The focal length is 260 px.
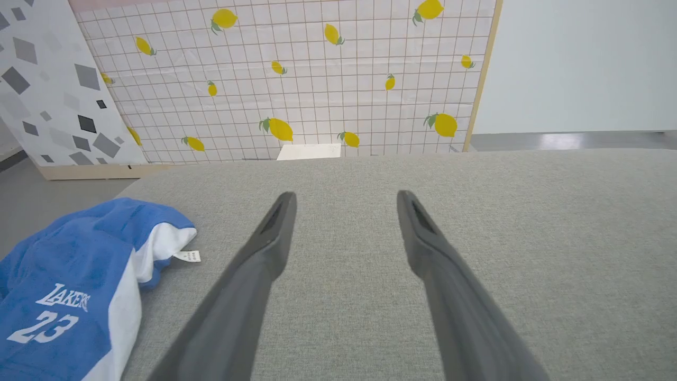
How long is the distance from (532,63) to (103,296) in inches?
51.24

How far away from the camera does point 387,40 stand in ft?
2.488

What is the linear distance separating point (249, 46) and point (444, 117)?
669 mm

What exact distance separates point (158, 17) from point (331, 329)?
946 millimetres

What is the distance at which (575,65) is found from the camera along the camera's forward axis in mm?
940

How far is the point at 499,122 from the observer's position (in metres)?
1.081

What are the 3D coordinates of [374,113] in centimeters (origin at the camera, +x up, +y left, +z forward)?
(23.1, -13.0, 88.6)

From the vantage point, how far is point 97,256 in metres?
0.207

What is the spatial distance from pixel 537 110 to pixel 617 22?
377mm

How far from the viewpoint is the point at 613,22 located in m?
0.852

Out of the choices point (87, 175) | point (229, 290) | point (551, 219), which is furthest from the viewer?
point (87, 175)

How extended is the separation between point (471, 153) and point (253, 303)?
46.2cm

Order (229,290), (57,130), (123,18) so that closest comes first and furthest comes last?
(229,290), (123,18), (57,130)

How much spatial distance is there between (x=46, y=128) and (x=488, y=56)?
159.6 centimetres

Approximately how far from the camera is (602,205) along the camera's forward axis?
0.301 metres

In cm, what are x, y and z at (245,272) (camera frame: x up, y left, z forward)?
(-2.5, 2.5, 7.0)

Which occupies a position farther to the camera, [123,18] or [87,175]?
[87,175]

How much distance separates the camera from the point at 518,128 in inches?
43.09

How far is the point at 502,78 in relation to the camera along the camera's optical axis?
0.980 meters

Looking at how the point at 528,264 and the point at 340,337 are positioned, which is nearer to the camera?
the point at 340,337

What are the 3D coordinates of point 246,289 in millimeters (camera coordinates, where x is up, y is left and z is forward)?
(-29, 23, 67)

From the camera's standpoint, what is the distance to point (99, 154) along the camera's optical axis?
3.307ft

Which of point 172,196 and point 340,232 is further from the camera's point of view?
point 172,196
